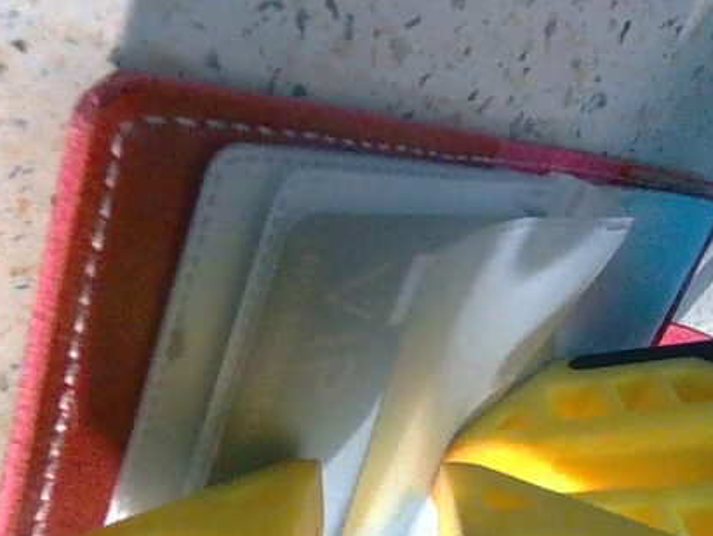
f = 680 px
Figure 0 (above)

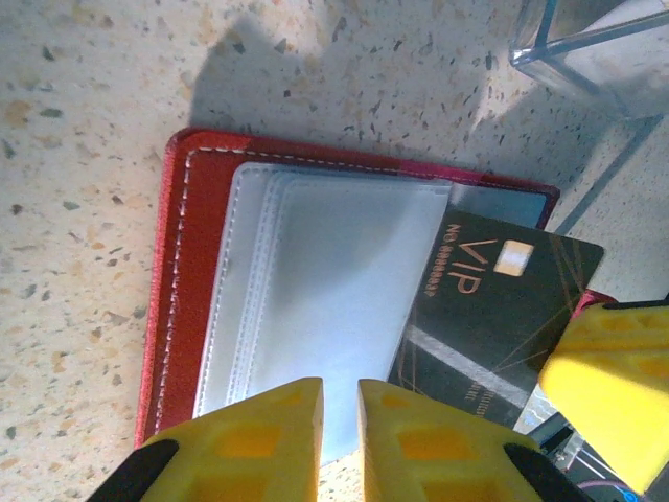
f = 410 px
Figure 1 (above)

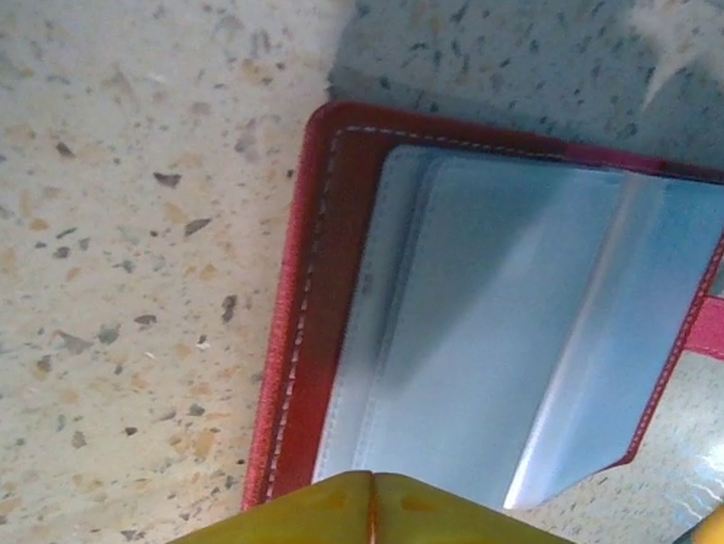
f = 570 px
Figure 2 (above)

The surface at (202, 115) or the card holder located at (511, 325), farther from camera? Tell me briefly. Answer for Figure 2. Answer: Looks like the card holder located at (511, 325).
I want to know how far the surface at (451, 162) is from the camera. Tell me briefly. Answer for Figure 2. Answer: Around 8.7 centimeters.
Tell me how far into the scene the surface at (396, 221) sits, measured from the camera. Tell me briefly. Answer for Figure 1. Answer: Estimated at 11.0 centimeters.
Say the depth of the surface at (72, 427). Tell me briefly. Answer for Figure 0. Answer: About 7.1 centimeters from the camera.
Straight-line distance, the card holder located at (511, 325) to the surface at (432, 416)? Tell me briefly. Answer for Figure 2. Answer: Just about 2.4 centimeters.
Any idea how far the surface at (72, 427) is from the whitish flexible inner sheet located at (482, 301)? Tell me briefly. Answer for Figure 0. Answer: Looks like 6.2 centimeters.
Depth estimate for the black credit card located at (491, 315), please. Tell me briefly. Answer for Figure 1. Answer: 13.6 centimeters, roughly.
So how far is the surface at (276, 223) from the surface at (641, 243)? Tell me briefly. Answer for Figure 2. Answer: ~9.4 centimeters
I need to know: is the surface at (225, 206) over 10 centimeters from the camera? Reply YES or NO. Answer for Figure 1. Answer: NO
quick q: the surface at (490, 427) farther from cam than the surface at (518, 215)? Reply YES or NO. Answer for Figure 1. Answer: NO
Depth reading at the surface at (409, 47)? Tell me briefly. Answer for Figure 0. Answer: Approximately 8.0 centimeters.
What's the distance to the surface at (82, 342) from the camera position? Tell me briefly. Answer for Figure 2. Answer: Depth: 7.3 centimeters.
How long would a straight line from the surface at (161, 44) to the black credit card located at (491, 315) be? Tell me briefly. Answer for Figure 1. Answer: Roughly 12.1 centimeters.
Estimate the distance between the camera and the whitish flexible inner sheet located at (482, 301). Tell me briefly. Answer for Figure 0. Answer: I'd say 10.7 centimeters.
